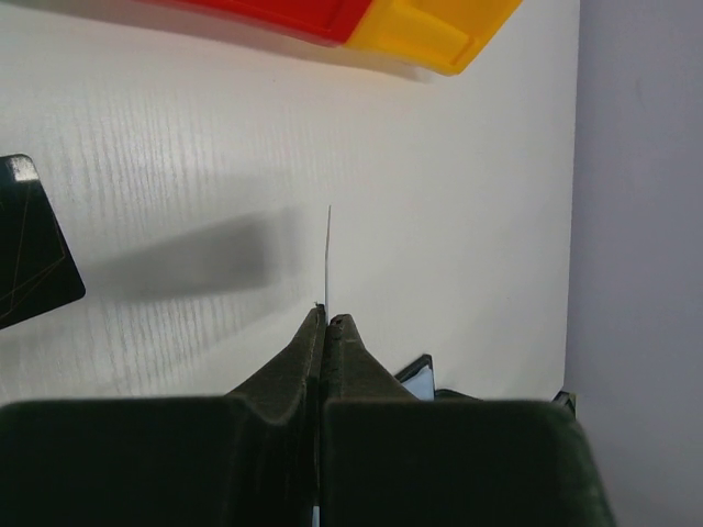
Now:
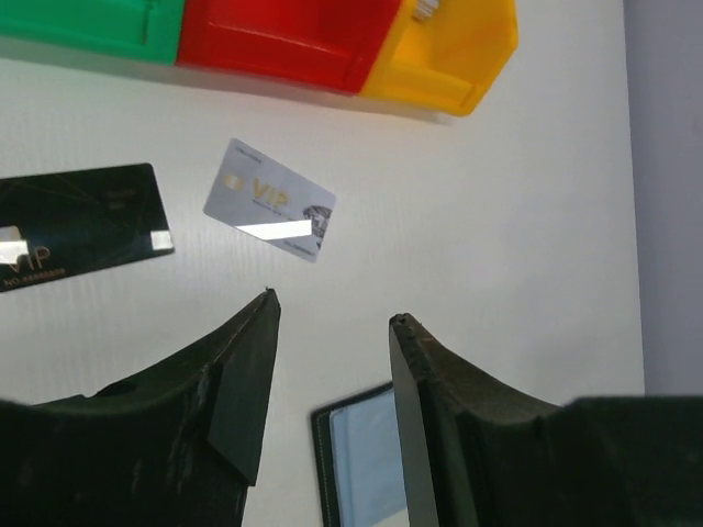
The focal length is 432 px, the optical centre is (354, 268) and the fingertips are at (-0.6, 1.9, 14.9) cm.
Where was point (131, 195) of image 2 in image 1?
out of view
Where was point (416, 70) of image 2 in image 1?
[416, 15]
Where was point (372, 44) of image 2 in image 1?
out of view
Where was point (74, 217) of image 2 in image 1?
out of view
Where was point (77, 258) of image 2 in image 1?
out of view
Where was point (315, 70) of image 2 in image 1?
[292, 6]
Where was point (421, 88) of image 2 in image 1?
[416, 39]
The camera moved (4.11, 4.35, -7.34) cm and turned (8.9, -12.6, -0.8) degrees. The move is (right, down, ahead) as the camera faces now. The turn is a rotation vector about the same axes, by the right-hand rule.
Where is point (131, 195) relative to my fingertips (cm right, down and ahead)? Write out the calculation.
Same point in image 1: out of view, so can't triangulate
Depth by eye ≈ 23.8 cm
Right of the camera = (x − centre x) × depth / focal length = (131 − 354) × 23.8 / 432 = -12.3 cm
Down from the camera = (y − centre y) × depth / focal length = (195 − 268) × 23.8 / 432 = -4.0 cm
From the fingertips = (right, down, depth) − fingertips = (-12.3, -4.0, 23.8) − (-0.6, 1.9, 14.9) = (-11.7, -5.9, 8.9) cm
Is that point where the fingertips would close? no
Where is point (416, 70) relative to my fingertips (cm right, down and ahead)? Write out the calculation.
Same point in image 1: (416, 15)
Lens distortion: small
Without the rotation = (416, 15) rotated by (-8.9, 12.6, 0.8) degrees = (512, 89)
Disparity in x = 512 − 416 = 96 px
Pixels from centre = 512 − 354 = 158 px
Depth = (focal length × move right − pixels from centre × move ahead) / disparity = (432 × 4.11 − 158 × (-7.34)) / 96 = (1775.52 − (-1159.72)) / 96 = 2935.24 / 96 = 30.6 cm
Right of the camera ≈ 4.5 cm
Down from the camera ≈ -14.2 cm
From the fingertips = (right, down, depth) − fingertips = (4.5, -14.2, 30.6) − (-0.6, 1.9, 14.9) = (5.1, -16.1, 15.7) cm
Is that point where the fingertips would close? no
